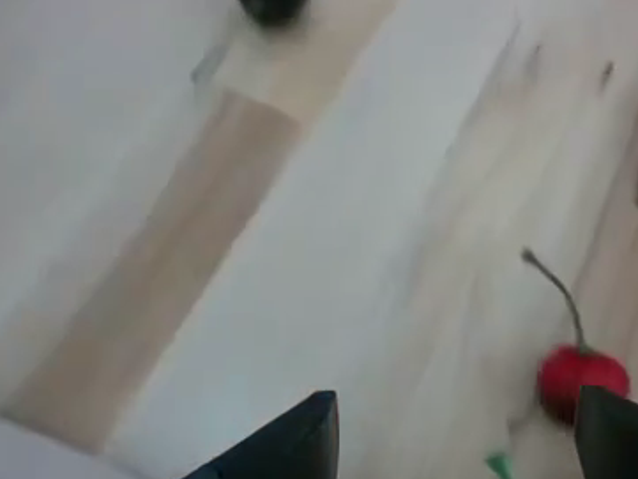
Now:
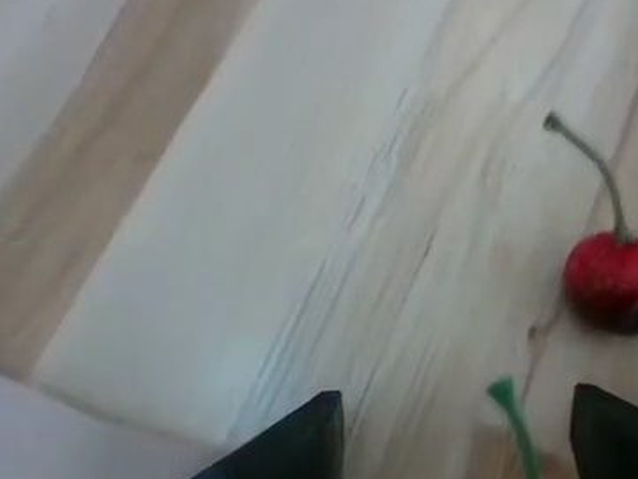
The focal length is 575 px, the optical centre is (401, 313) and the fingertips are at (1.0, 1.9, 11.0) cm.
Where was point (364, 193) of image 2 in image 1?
[377, 306]
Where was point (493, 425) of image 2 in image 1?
out of view
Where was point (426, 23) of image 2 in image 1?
[430, 167]
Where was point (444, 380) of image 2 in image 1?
[439, 464]
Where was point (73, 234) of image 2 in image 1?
[143, 331]
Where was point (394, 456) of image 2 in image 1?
out of view
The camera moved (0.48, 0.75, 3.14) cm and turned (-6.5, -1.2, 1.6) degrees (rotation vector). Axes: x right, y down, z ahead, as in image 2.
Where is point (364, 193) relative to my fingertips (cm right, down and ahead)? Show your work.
Same point in image 1: (377, 306)
Lens distortion: small
Without the rotation = (377, 306) rotated by (6.5, 1.2, -1.6) degrees = (388, 241)
Shift in y = 241 − 193 = 48 px
Pixels from centre = 241 − 313 = -72 px
Depth = (focal length × move down − pixels from centre × move ahead) / shift = (575 × 0.75 − (-72) × 3.14) / 48 = (431.25 − (-226.08)) / 48 = 657.33 / 48 = 13.7 cm
Right of the camera = (x − centre x) × depth / focal length = (364 − 401) × 13.7 / 575 = -0.9 cm
Down from the camera = (y − centre y) × depth / focal length = (193 − 313) × 13.7 / 575 = -2.9 cm
Offset = (right, down, depth) − fingertips = (-0.9, -2.9, 13.7) − (1.0, 1.9, 11.0) = (-1.9, -4.8, 2.7) cm
Would closing now pinch that exact spot? no
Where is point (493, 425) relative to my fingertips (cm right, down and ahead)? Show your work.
Same point in image 1: out of view, so can't triangulate
Estimated depth ≈ 12.4 cm
Right of the camera = (x − centre x) × depth / focal length = (493 − 401) × 12.4 / 575 = 2.0 cm
Down from the camera = (y − centre y) × depth / focal length = (425 − 313) × 12.4 / 575 = 2.4 cm
Offset = (right, down, depth) − fingertips = (2.0, 2.4, 12.4) − (1.0, 1.9, 11.0) = (1.0, 0.5, 1.4) cm
Would closing now pinch that exact spot? maybe
